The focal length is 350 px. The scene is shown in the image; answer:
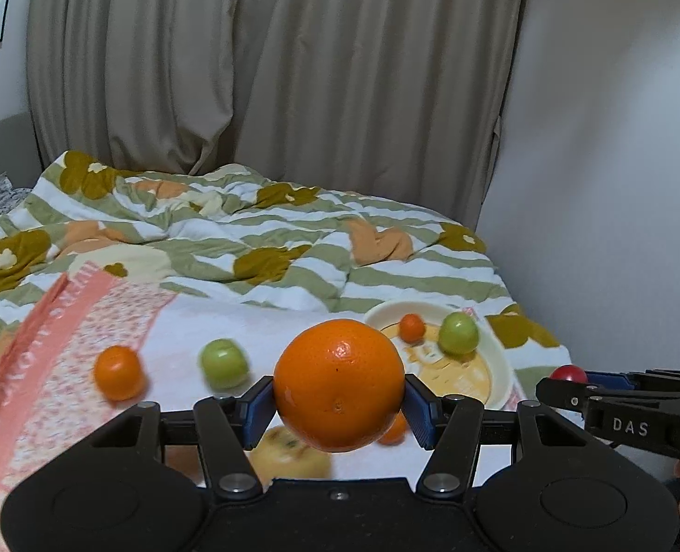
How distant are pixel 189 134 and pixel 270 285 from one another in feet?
2.866

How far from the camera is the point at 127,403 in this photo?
294mm

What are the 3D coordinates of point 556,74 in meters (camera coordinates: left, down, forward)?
(-0.735, -0.715, 0.871)

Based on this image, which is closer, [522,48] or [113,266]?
[113,266]

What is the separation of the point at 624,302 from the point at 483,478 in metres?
0.682

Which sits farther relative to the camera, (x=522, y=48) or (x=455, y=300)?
(x=522, y=48)

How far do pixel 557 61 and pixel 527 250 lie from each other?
0.712 meters

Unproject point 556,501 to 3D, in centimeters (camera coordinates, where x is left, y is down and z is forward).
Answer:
(-4.1, 4.1, 4.5)

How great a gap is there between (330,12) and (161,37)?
2.172ft

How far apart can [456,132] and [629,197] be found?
875mm

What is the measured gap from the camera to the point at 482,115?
1287 mm

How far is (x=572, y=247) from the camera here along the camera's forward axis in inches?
33.71

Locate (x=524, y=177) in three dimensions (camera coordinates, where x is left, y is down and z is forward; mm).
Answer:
(-672, -373, 1112)

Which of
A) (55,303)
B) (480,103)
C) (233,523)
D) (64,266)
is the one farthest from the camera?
(480,103)

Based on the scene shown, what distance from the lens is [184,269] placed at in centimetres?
78.1

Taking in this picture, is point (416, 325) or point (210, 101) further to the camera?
point (210, 101)

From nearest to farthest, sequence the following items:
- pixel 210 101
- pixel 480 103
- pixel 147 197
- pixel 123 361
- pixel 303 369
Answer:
pixel 303 369 → pixel 123 361 → pixel 147 197 → pixel 210 101 → pixel 480 103

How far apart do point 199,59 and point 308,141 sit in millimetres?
585

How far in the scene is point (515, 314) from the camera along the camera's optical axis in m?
0.705

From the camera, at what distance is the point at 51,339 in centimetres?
33.0

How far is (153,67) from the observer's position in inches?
40.75

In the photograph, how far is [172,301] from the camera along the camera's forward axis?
0.452 metres

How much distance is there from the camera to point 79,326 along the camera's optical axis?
361mm
